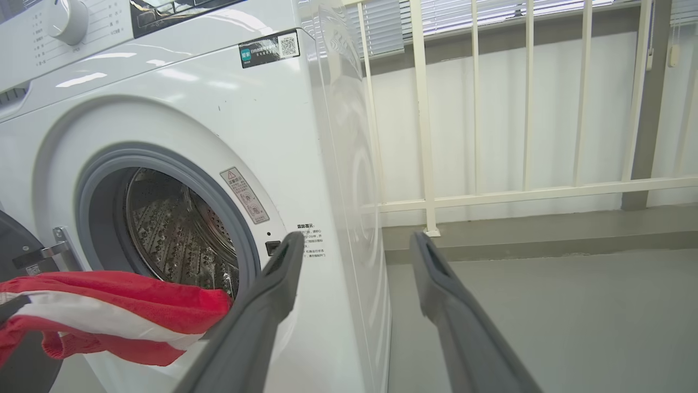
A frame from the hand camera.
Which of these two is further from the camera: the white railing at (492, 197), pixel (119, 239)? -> the white railing at (492, 197)
